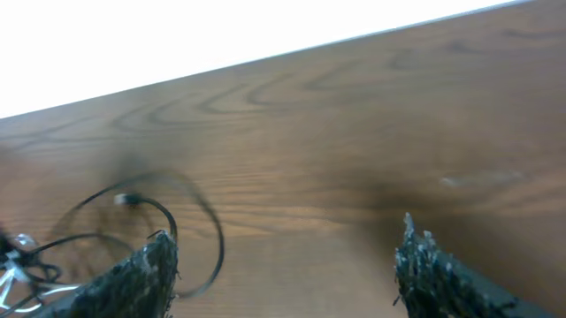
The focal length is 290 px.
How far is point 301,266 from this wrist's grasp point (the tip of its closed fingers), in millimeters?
245

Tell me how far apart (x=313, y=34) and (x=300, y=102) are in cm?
14.4

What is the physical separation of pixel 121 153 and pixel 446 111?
531mm

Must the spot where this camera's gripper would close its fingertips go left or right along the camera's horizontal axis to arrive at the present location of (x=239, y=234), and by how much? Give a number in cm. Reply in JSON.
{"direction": "left", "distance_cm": 5.2}

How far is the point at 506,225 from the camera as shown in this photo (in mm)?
288

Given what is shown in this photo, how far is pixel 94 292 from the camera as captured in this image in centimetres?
6.4

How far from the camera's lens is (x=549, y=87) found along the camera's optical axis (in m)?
0.36

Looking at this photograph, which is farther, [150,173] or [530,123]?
[150,173]

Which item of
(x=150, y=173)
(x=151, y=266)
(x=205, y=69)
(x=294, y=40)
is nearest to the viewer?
(x=151, y=266)

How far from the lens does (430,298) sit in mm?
67

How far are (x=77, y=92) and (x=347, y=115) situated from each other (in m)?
0.60

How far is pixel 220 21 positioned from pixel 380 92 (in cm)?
29.7

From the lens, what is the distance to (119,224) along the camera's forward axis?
1.402 feet

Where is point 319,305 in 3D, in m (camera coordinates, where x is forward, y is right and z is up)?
(0.296, 0.041, -0.153)

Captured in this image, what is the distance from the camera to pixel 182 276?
1.164 ft

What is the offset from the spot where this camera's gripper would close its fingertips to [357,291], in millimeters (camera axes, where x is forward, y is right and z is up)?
(198, 80, -103)

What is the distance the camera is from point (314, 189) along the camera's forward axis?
37.1 centimetres

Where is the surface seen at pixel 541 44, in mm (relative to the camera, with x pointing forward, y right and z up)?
(399, 366, 158)

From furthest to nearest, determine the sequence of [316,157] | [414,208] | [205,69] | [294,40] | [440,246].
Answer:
[205,69] > [294,40] > [316,157] > [414,208] > [440,246]

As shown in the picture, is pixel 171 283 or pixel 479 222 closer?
pixel 171 283

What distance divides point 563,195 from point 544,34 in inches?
10.25

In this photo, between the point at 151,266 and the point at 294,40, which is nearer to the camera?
the point at 151,266

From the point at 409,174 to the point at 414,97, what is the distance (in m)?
0.13

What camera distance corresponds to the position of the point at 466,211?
1.005 feet

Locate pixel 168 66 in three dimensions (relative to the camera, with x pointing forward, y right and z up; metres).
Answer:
(0.579, -0.226, 0.184)

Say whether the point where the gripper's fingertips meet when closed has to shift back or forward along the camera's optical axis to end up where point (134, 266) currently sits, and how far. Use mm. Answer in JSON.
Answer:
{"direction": "back", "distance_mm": 18}

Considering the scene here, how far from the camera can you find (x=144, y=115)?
0.56 metres
